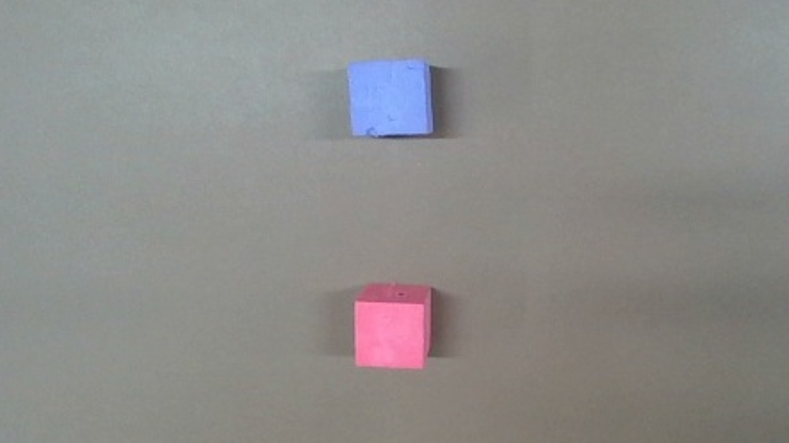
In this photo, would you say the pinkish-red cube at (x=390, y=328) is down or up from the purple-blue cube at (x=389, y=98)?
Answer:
down
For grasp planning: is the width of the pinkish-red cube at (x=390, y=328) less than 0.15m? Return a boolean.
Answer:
true
